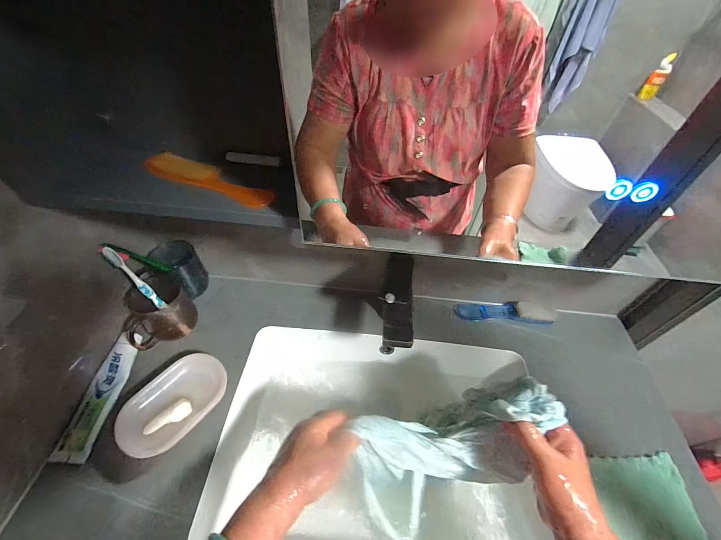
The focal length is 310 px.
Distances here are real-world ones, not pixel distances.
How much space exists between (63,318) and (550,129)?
2467mm

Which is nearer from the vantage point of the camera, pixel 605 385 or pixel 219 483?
pixel 219 483

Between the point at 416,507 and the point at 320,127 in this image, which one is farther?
the point at 320,127

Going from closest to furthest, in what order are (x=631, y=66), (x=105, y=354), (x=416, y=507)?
(x=416, y=507) < (x=105, y=354) < (x=631, y=66)

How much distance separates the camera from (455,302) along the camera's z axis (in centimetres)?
63.8

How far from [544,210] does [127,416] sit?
2325mm

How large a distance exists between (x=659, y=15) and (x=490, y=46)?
174.3 centimetres

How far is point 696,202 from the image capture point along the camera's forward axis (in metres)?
1.532

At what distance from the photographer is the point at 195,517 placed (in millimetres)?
416

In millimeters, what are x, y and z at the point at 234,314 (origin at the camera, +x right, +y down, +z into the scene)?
(-249, 88, 618)

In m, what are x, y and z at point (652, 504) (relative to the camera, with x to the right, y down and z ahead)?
(0.397, 0.319, 0.427)

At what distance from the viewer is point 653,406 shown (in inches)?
20.36

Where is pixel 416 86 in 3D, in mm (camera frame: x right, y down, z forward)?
(109, -359, 615)

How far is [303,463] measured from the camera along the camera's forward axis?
0.343 m

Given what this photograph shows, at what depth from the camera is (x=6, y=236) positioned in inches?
15.03

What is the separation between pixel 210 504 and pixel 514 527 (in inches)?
17.55

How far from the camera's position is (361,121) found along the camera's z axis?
67.0 cm

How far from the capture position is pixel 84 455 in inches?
18.07

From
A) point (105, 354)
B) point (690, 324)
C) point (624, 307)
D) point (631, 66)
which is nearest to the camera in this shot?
point (105, 354)

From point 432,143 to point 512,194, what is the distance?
19.5 cm

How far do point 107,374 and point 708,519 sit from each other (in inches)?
36.13

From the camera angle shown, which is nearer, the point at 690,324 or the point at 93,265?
the point at 93,265

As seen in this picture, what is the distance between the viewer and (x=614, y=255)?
28.25 inches
